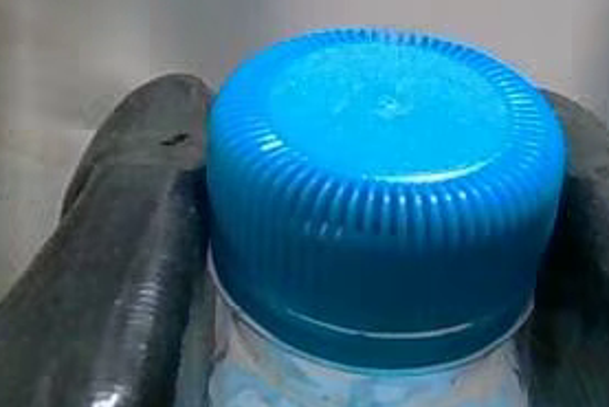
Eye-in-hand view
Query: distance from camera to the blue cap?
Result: 68 millimetres
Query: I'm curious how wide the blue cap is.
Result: 28 millimetres
